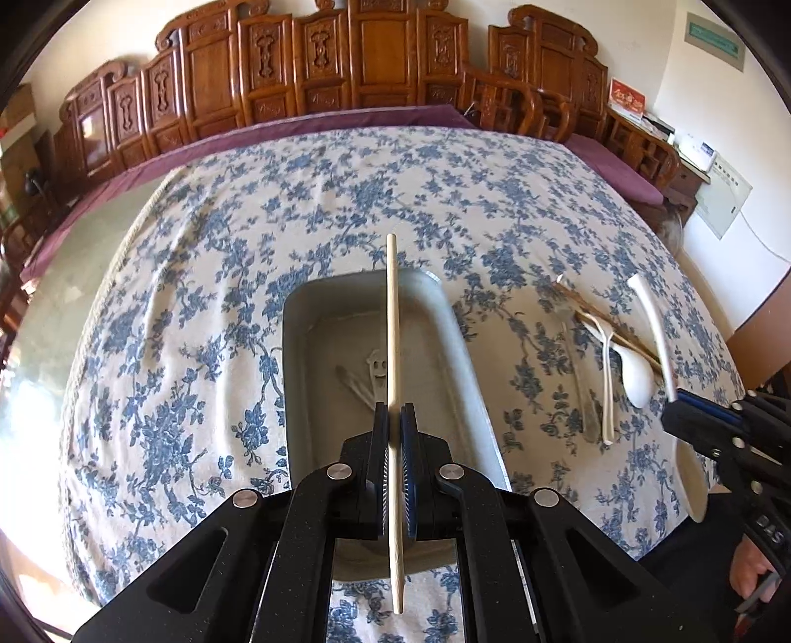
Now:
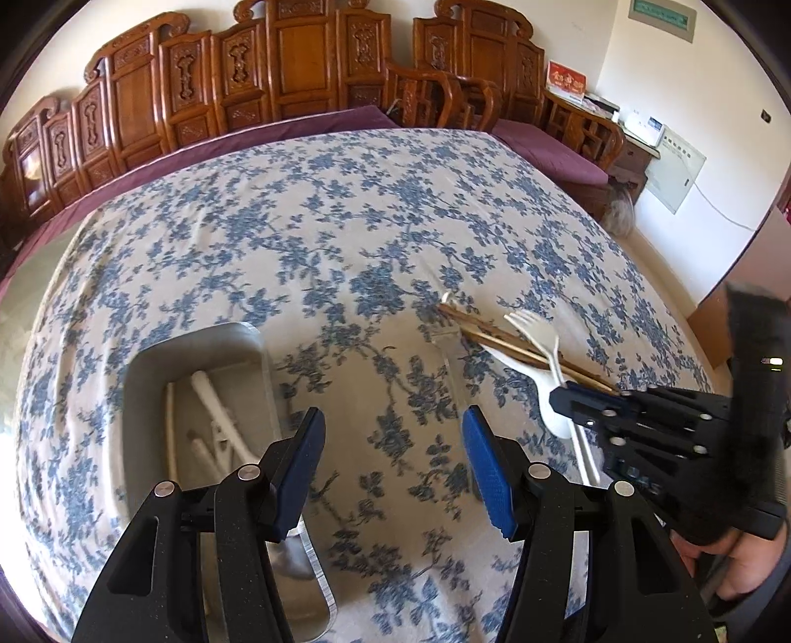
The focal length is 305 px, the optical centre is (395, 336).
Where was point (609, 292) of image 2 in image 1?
[669, 298]
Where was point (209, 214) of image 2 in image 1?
[328, 181]
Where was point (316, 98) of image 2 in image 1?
[396, 91]
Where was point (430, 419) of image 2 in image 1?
[553, 372]
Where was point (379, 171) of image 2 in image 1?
[483, 169]
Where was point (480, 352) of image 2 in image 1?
[583, 327]
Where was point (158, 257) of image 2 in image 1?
[278, 212]
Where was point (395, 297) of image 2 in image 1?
[518, 275]
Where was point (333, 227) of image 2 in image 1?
[457, 210]
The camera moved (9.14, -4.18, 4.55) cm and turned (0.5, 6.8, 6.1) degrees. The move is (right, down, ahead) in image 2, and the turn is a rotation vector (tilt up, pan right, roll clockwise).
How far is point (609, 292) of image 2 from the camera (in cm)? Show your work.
Same point in image 1: (669, 298)
Lens distortion: too large to triangulate
Depth by eye ≈ 32.5 cm
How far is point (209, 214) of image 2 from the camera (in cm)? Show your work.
Same point in image 1: (328, 181)
Lens distortion: too large to triangulate
Depth by eye ≈ 34.7 cm
